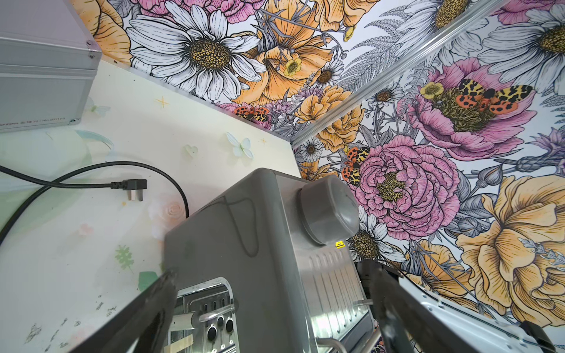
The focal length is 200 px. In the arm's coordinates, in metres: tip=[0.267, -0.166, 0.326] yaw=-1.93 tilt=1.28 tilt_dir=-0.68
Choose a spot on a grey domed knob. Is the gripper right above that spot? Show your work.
Grey domed knob: pixel (326, 199)
Where the gripper would land: (103, 320)
Offset right in the image ≈ 0.099 m
Offset up in the image ≈ 0.095 m
Image right, in the arm's axes = (cos(yaw), sin(yaw)) = (cos(-1.93), sin(-1.93)) = (-0.352, -0.936)
Image up, in the arm's axes = (-sin(yaw), cos(yaw)) = (0.936, -0.352)
Move = offset right × image right + offset up × image up = 0.099 × (-0.352, -0.936) + 0.095 × (0.936, -0.352) = (0.054, -0.126) m
New position = tip + move = (0.267, -0.166) + (0.054, -0.126) = (0.321, -0.292) m
Distance to move = √(0.054² + (-0.126)²) = 0.137 m
Lined up (within 0.02 m)? 0.137 ≥ 0.02, so no
